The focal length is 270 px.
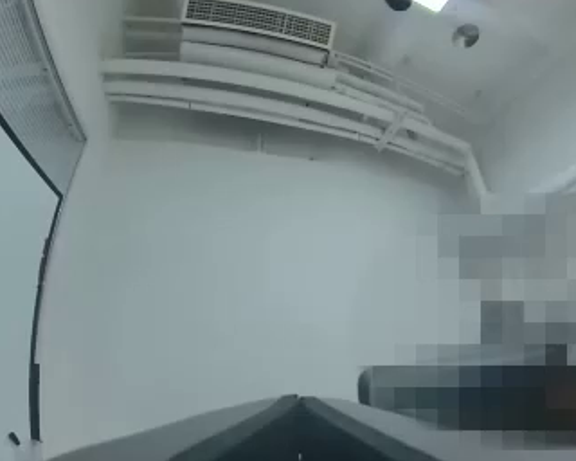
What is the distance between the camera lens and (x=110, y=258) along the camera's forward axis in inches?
60.75

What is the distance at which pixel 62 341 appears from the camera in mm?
1239

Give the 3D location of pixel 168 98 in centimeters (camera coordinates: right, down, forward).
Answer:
(-85.1, -95.8, 179.7)

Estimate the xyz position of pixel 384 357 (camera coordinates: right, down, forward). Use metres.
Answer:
(0.691, 0.903, 1.740)

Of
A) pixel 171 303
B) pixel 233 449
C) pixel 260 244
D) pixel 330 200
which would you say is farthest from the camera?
pixel 330 200

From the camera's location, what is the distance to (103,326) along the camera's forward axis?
4.445 feet

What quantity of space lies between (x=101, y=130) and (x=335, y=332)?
7.118ft

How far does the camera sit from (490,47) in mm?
1851

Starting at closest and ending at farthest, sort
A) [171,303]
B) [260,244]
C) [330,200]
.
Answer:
[171,303] → [260,244] → [330,200]

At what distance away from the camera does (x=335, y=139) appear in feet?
8.43

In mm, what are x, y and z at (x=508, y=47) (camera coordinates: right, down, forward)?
(1917, -1697, 1794)

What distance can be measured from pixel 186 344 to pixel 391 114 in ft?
7.21

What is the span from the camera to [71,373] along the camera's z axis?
1.18 meters

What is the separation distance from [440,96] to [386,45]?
30.55 inches

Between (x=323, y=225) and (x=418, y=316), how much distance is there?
106.1 centimetres

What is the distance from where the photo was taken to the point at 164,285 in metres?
1.57

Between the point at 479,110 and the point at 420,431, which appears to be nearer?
the point at 420,431

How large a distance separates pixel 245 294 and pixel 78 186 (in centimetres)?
126.6

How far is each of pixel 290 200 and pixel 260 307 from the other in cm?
85.9

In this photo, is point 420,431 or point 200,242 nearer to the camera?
point 420,431

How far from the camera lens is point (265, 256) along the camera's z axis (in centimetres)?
183.7

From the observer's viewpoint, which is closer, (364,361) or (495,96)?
(364,361)

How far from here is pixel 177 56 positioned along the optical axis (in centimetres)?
173.1
